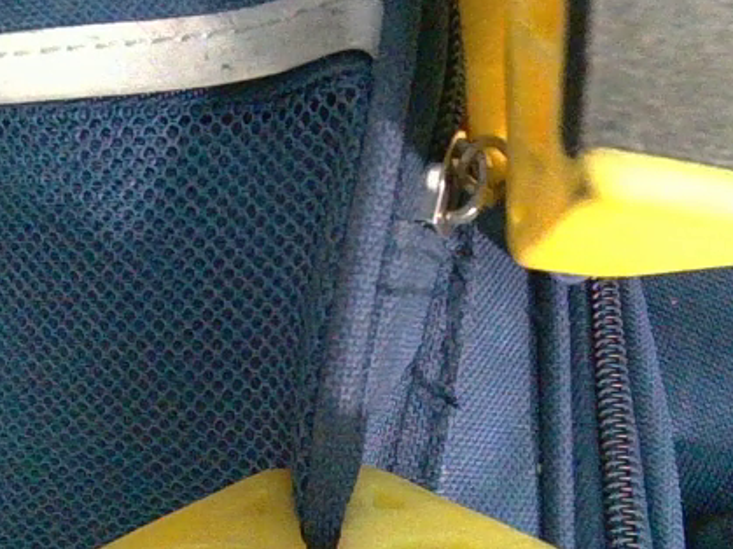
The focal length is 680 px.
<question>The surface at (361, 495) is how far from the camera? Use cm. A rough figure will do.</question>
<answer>8 cm.</answer>
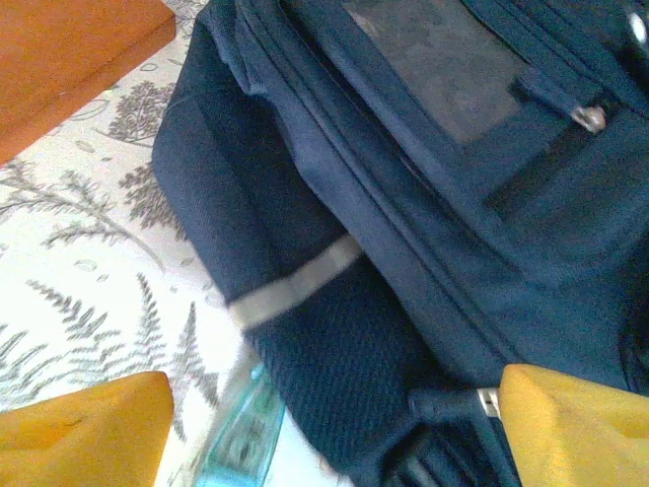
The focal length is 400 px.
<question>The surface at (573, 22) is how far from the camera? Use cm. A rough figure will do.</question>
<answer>21 cm.</answer>
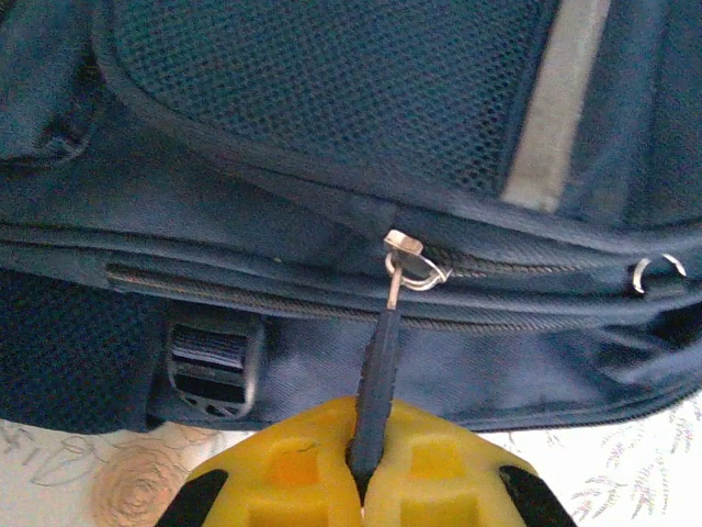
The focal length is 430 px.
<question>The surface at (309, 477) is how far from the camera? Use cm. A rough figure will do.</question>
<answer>6 cm.</answer>
